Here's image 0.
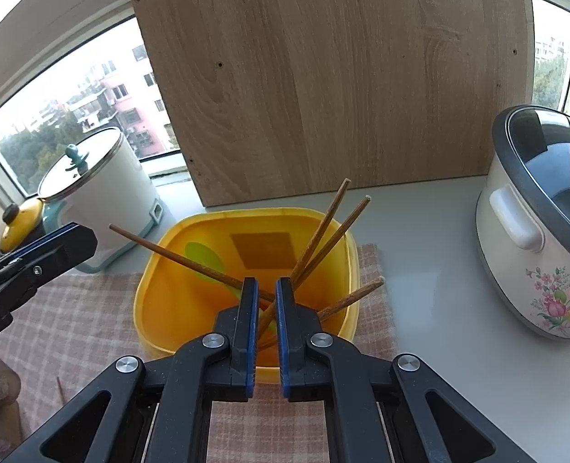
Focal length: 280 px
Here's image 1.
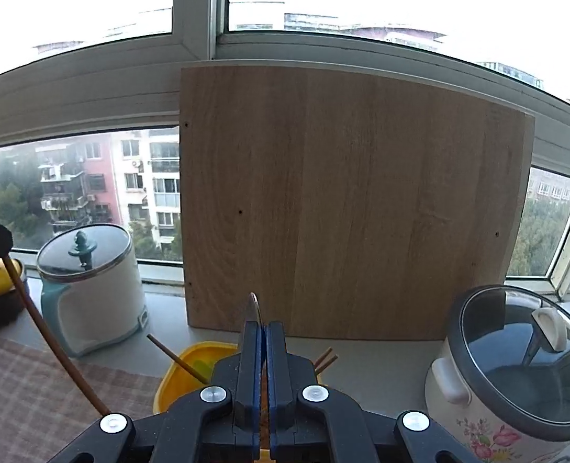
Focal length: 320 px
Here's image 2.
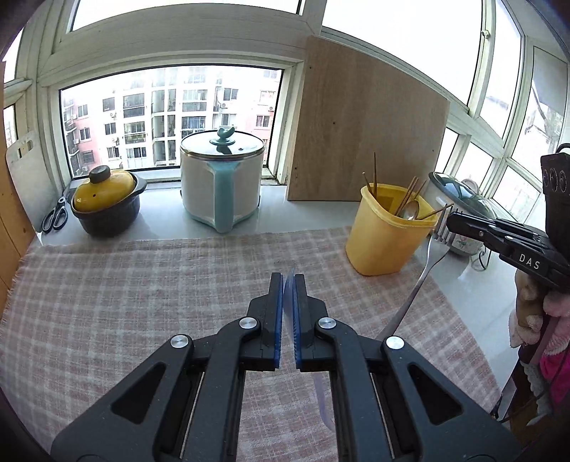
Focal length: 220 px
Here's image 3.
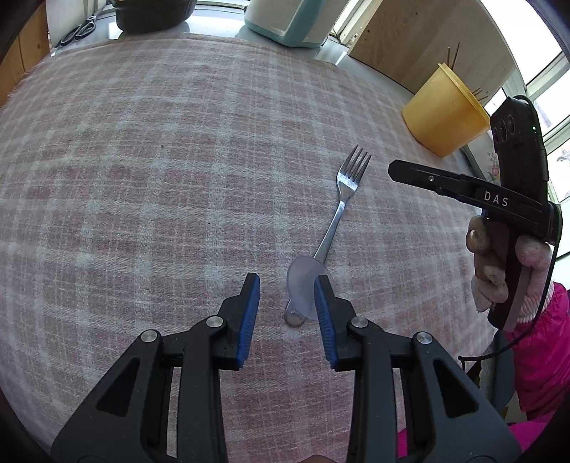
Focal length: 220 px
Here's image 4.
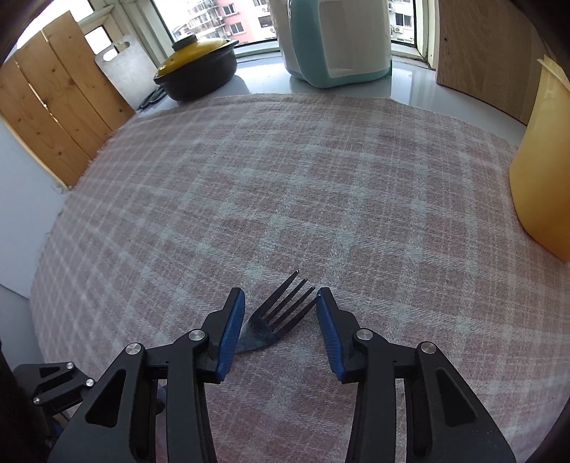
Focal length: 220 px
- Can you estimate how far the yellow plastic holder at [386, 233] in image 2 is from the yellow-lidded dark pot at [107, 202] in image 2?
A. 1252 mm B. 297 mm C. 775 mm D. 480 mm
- D
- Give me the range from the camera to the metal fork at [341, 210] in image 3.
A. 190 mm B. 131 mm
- A
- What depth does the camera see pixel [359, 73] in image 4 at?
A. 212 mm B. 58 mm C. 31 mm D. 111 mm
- A
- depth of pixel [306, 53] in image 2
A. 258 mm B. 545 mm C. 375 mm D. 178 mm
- C
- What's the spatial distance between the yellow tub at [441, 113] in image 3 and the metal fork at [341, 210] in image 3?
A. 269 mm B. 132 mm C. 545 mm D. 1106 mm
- A
